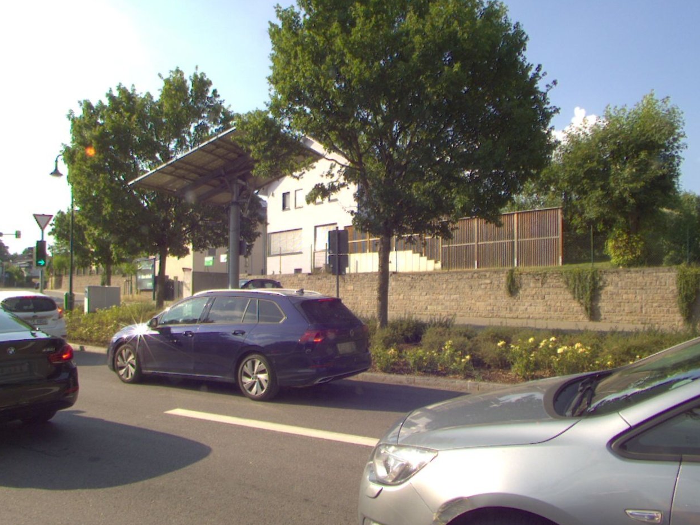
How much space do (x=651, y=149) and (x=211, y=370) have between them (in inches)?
805

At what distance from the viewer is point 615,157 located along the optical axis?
2308 cm

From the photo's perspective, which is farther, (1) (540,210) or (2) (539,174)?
(1) (540,210)

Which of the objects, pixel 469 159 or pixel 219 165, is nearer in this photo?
pixel 469 159

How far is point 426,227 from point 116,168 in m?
10.1

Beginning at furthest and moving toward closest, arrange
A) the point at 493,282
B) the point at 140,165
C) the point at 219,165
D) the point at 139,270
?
1. the point at 139,270
2. the point at 493,282
3. the point at 140,165
4. the point at 219,165

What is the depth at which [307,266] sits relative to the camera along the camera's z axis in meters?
40.7

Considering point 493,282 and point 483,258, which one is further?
point 483,258

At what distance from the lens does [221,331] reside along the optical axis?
7592 millimetres

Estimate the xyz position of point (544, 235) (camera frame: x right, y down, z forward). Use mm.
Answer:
(8661, -1163, 25438)

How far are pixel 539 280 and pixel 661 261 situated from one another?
4.64 m

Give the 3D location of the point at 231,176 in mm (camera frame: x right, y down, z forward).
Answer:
(-3366, -2322, 15461)

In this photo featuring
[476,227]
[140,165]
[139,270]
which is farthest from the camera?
[139,270]

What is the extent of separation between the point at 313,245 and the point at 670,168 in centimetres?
2363

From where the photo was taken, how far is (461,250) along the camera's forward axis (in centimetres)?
2843

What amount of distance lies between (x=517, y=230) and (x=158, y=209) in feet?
53.5

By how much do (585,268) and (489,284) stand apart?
381 centimetres

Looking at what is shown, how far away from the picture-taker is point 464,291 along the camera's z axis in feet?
83.9

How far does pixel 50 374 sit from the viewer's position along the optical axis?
5.29 m

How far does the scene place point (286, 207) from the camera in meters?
43.1

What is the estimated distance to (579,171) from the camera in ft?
67.7

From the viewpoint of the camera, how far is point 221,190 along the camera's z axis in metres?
15.9

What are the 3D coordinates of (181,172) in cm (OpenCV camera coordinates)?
(-446, -227, 1439)
